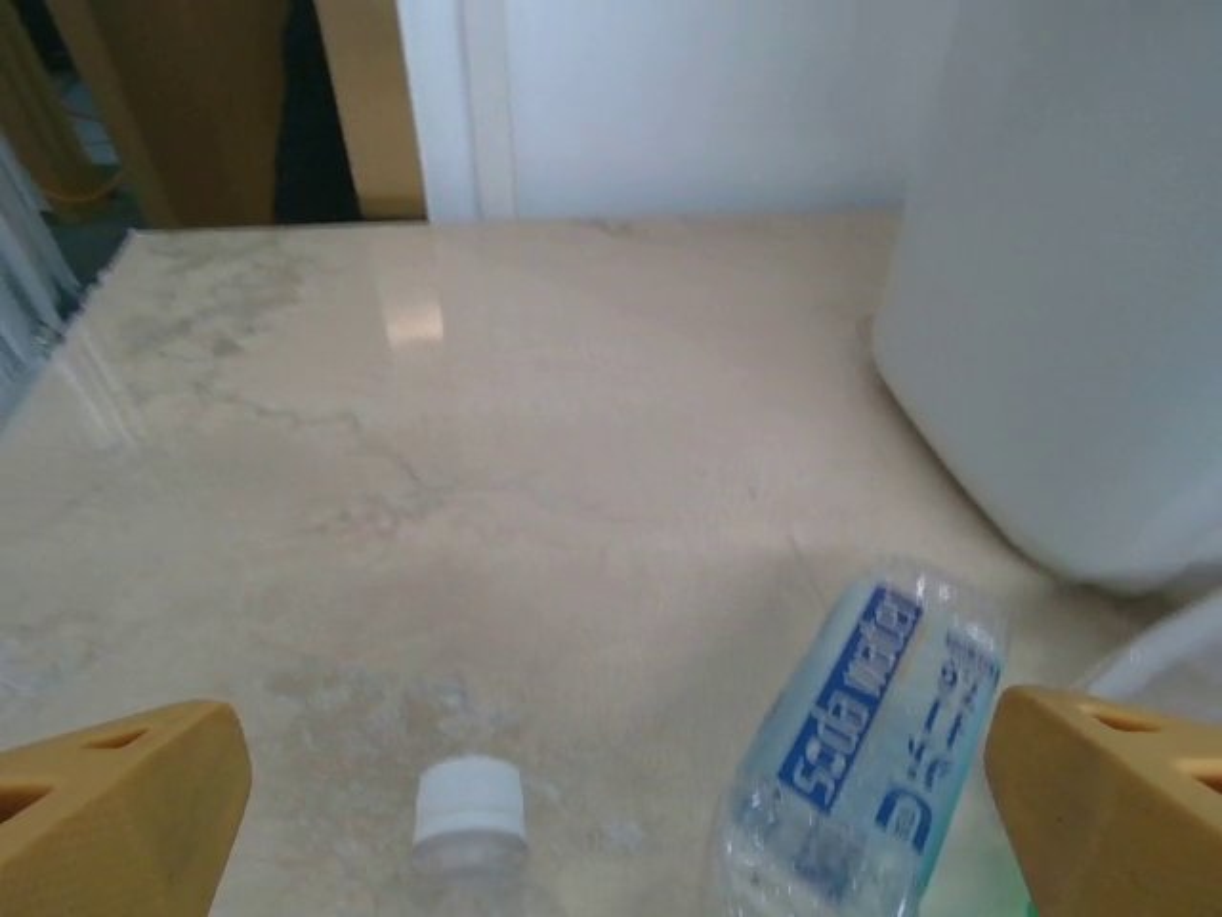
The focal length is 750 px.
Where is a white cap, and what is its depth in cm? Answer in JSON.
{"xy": [468, 793], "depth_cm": 24.3}
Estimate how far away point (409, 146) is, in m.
0.496
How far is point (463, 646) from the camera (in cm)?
28.5
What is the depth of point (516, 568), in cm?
31.1
